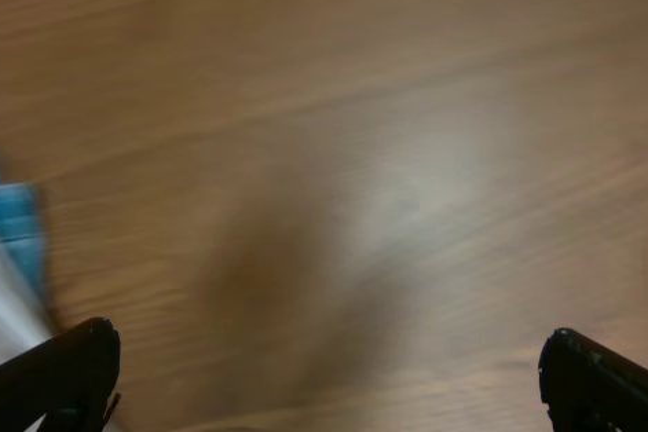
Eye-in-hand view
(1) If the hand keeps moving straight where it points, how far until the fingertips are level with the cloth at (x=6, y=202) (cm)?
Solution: 20.2 centimeters.
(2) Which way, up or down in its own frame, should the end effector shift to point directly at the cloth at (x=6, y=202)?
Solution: Down.
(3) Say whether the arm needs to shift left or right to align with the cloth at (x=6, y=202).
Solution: Left.
